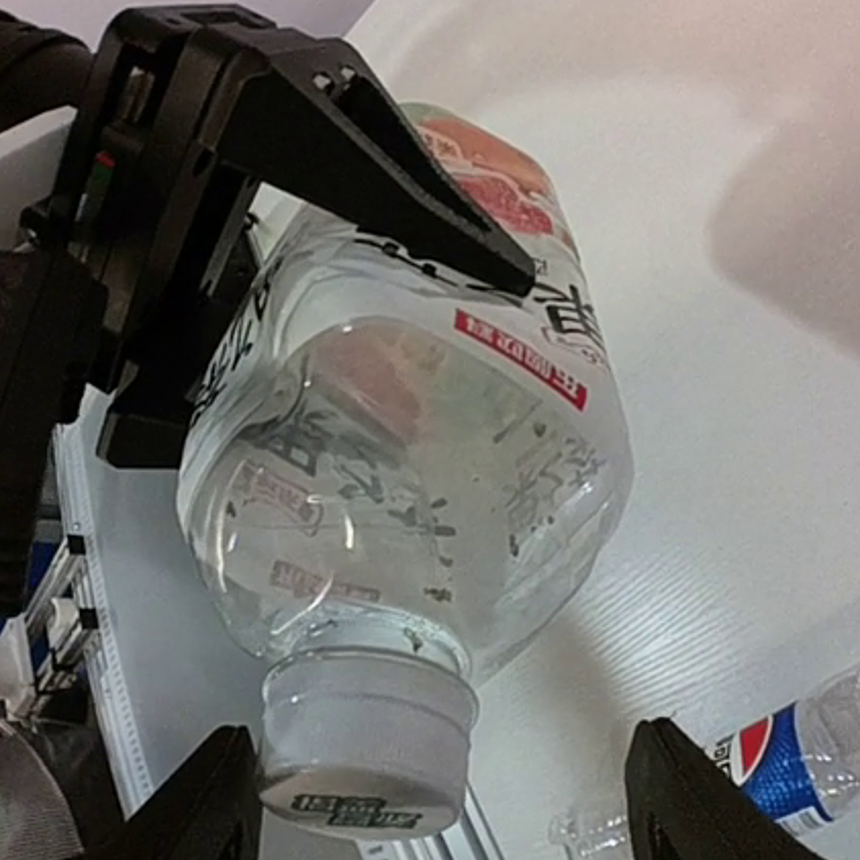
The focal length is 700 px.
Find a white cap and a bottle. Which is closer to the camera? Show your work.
White cap: pixel (364, 728), depth ≈ 8.6 cm
Bottle: pixel (405, 479), depth ≈ 11.4 cm
Depths: 8.6 < 11.4
Closer: white cap
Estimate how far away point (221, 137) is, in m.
0.12
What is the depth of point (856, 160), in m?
0.30
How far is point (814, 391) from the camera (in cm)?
30.5
